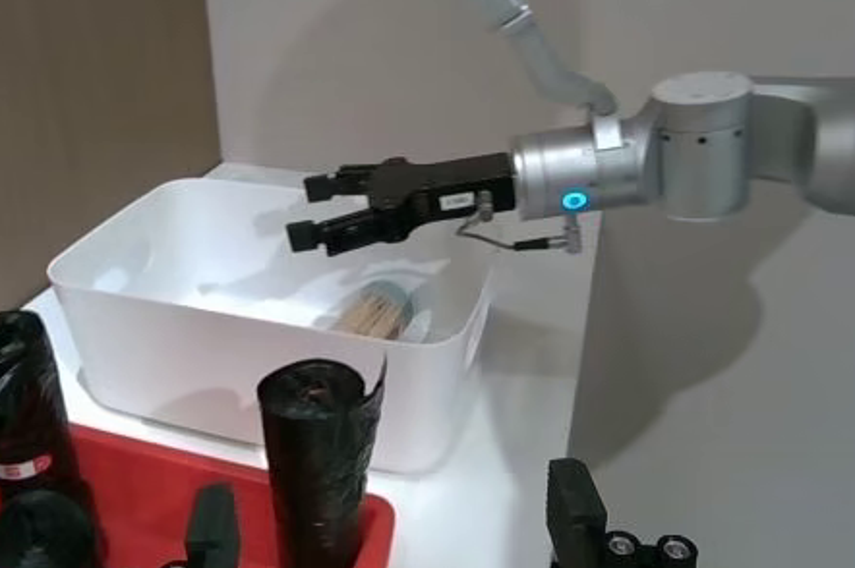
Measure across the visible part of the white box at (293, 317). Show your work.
True span: about 29.9 cm
Opposite edges: (49, 268), (473, 354)
Span in pixels = sqrt((473 - 49)^2 + (354 - 268)^2) = 433 px
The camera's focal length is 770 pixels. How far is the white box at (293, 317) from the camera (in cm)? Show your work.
Distance = focal length * true span / span in pixels = 770 * 29.9 / 433 = 53.2 cm
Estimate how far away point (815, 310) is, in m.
0.87
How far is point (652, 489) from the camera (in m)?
1.04
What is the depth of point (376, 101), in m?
0.91
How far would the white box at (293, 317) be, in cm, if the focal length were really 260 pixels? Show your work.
Distance = focal length * true span / span in pixels = 260 * 29.9 / 433 = 18.0 cm
